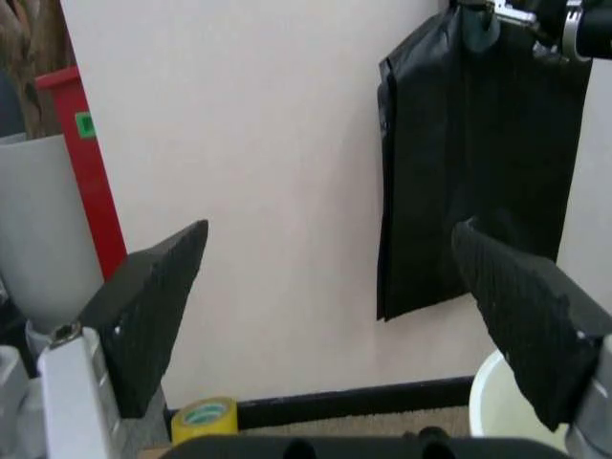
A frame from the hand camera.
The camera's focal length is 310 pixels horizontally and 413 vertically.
Q1. Work out how much farther point [318, 243] lies from the camera than point [207, 21] does.
A1. 0.095 m more distance.

Q2. depth of point [13, 202]
A2. Roughly 0.695 m from the viewpoint.

Q3. What's the depth of point [351, 316] in this frame?
A3. Close to 0.599 m.

Q4. Which of these is closer to the viewer: point [439, 295] or point [517, 292]?
A4. That's point [517, 292].

Q5. Guess how far point [21, 188] is from the lens.
A5. Close to 0.690 m.

